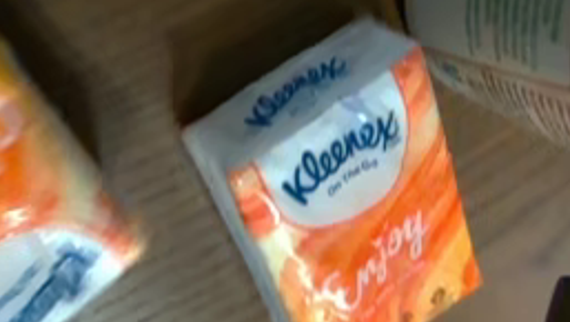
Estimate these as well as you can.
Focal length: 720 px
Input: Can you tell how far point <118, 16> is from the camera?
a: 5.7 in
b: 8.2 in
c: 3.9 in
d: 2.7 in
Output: a
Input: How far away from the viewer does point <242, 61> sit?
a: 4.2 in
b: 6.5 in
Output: b
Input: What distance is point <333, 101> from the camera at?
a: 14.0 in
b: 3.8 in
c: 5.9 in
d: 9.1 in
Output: c
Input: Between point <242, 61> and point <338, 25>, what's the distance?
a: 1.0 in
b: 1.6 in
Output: a
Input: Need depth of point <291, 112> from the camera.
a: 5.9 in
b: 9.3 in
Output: a
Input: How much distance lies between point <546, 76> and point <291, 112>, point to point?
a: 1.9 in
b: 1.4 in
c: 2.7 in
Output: a
